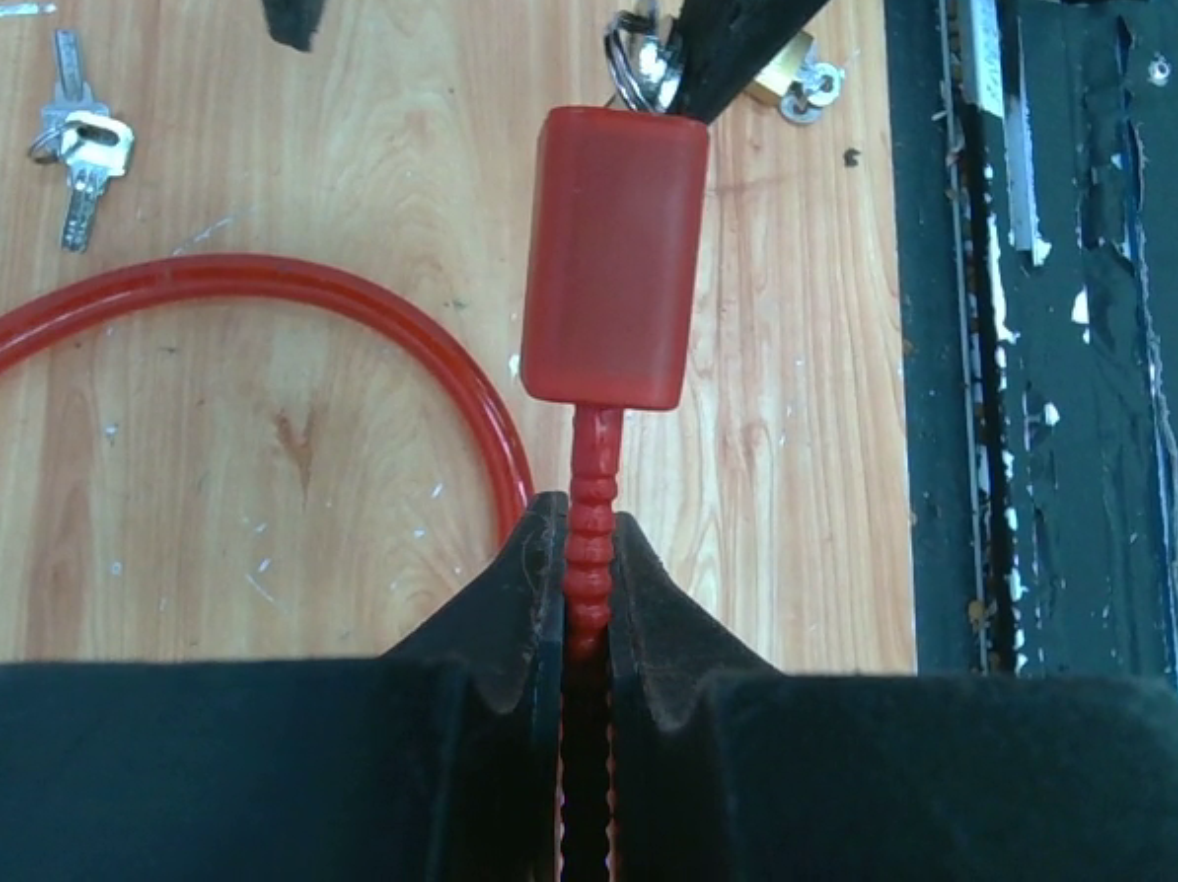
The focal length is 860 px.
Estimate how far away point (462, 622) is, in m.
0.09
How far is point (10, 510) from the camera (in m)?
0.24
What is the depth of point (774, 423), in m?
0.29
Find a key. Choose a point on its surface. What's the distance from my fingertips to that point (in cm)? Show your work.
Where the fingertips would meet: pixel (587, 523), depth ≈ 14.9 cm
Key: pixel (97, 141), depth ≈ 25.3 cm
Ahead = object depth - fingertip depth = 25.3 - 14.9 = 10.4 cm
Right of the fingertips ≈ -14.7 cm
Down from the fingertips ≈ -10.1 cm
Straight-line distance = √(ahead² + right² + down²) = √(10.4² + (-14.7)² + (-10.1)²) = 20.6 cm
